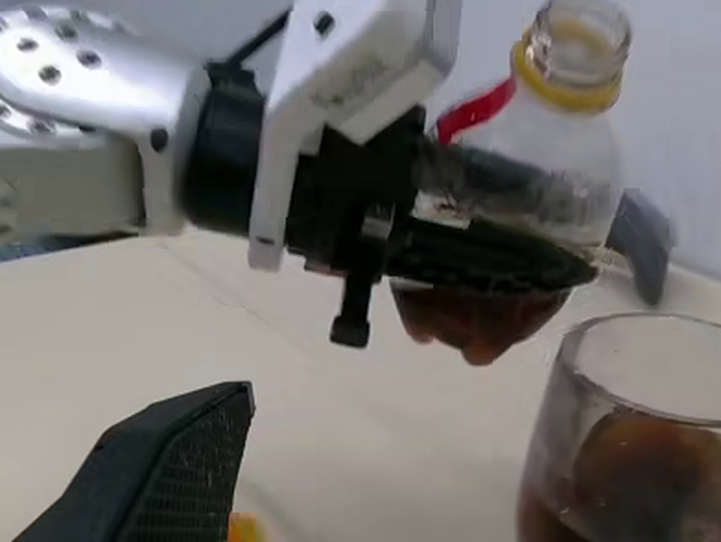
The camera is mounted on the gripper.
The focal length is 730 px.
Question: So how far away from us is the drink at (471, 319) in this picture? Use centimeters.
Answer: Around 24.8 cm.

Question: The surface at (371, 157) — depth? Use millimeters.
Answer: It's 212 mm away.

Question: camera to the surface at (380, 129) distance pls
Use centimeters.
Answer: Around 20.3 cm.

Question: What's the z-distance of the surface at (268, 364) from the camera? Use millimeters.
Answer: The surface at (268, 364) sits about 502 mm away.

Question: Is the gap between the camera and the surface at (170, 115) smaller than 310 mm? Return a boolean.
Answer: True

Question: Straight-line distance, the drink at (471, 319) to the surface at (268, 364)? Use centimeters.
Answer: roughly 27.7 cm

